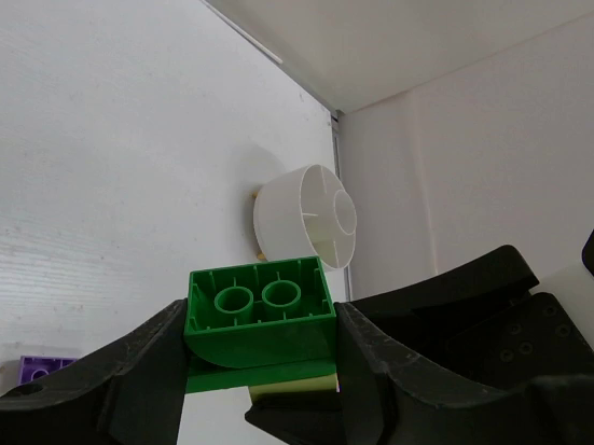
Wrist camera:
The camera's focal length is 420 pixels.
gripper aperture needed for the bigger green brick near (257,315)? approximately 48 millimeters
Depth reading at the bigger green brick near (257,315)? approximately 145 millimeters
